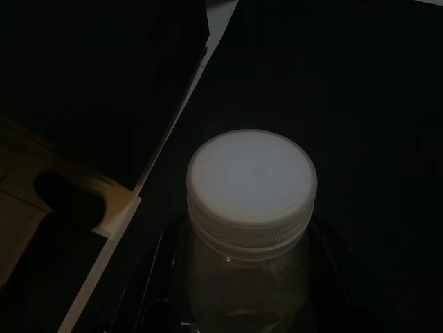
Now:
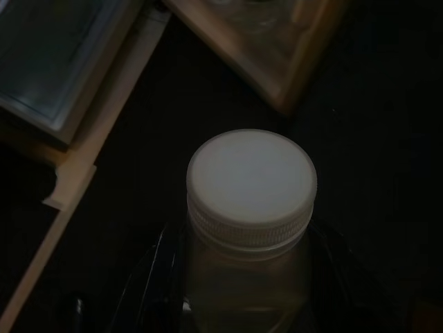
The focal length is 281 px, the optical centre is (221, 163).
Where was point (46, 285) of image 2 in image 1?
[95, 309]
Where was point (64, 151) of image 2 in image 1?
[112, 183]
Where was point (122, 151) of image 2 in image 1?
[164, 184]
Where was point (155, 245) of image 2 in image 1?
on the gripper
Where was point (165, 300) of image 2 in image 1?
on the gripper
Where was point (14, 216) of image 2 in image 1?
[67, 243]
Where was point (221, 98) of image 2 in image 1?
hidden
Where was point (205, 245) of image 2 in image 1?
on the gripper
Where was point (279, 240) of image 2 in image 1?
on the gripper
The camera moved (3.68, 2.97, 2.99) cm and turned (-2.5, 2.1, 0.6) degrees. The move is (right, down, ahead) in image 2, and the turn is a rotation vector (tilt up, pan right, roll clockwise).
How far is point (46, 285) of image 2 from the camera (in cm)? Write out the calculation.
Match in image 1: (95, 309)
Lens distortion: small
Corrected for the turn = (95, 309) rotated by (2.5, -2.1, -0.6) degrees = (87, 297)
Disparity in x = 87 - 46 = 41 px
Pixels from centre = 87 - 221 = -134 px
Depth = (focal length * move right - pixels from centre * move ahead) / disparity = (281 * 3.68 - (-134) * 2.99) / 41 = (1034.08 - (-400.66)) / 41 = 1434.74 / 41 = 35.0 cm
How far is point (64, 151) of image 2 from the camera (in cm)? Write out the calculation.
Match in image 1: (112, 183)
Lens distortion: small
Corrected for the turn = (112, 183) rotated by (2.5, -2.1, -0.6) degrees = (100, 172)
Disparity in x = 100 - 64 = 36 px
Pixels from centre = 100 - 221 = -121 px
Depth = (focal length * move right - pixels from centre * move ahead) / disparity = (281 * 3.68 - (-121) * 2.99) / 36 = (1034.08 - (-361.79)) / 36 = 1395.87 / 36 = 38.8 cm
